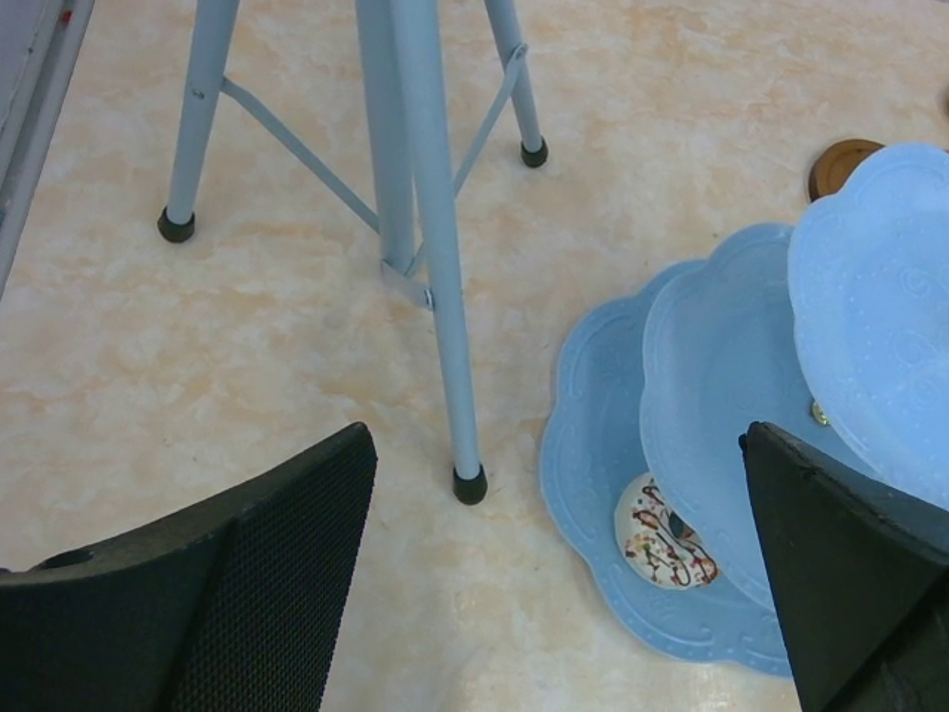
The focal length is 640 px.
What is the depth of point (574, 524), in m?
0.371
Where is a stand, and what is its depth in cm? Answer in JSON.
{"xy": [868, 341], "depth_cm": 22.1}
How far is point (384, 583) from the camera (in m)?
0.353
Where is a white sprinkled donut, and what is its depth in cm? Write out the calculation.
Position in the image: (666, 536)
Opposite edges: (621, 496), (691, 588)
Size in the image = sqrt((691 - 621)^2 + (588 - 496)^2) = 116 px
Real size: about 6.3 cm
Distance = focal length * real size / size in the image = 640 * 6.3 / 116 = 34.8 cm
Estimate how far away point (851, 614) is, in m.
0.096
